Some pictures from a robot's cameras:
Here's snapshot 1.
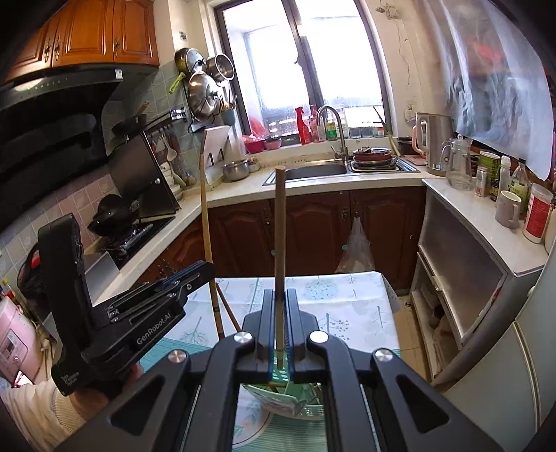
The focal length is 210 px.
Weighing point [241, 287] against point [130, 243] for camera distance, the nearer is point [241, 287].
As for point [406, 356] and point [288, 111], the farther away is point [288, 111].
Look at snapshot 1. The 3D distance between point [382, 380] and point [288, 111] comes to 166 cm.
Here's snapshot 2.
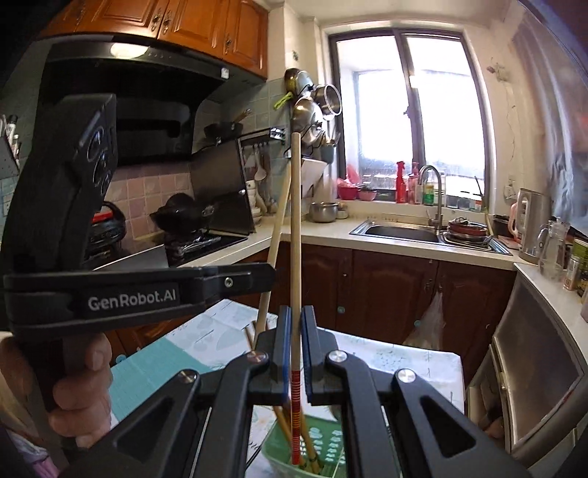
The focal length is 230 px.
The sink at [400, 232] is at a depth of 108 cm.
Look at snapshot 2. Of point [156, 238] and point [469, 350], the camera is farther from point [156, 238].
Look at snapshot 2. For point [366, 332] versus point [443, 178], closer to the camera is point [366, 332].
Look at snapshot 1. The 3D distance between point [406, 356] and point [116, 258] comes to 140 cm.
